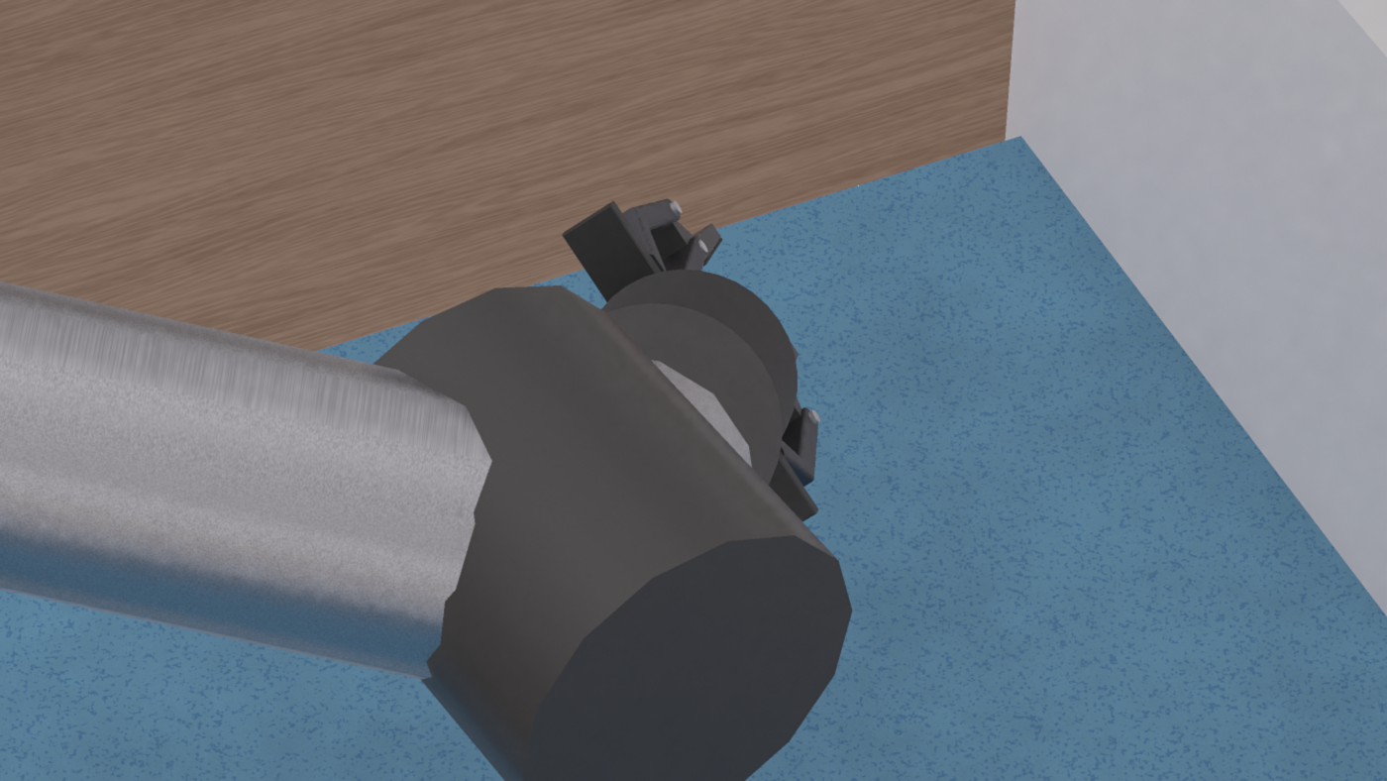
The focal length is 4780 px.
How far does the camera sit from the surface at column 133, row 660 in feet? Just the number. 5.4
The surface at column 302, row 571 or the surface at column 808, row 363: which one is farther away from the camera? surface at column 808, row 363
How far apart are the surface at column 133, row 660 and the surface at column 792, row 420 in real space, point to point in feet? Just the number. 0.9
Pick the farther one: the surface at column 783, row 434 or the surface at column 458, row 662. surface at column 783, row 434
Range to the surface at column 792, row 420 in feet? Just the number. 5.0
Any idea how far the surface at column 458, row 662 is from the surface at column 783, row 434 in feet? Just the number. 1.0
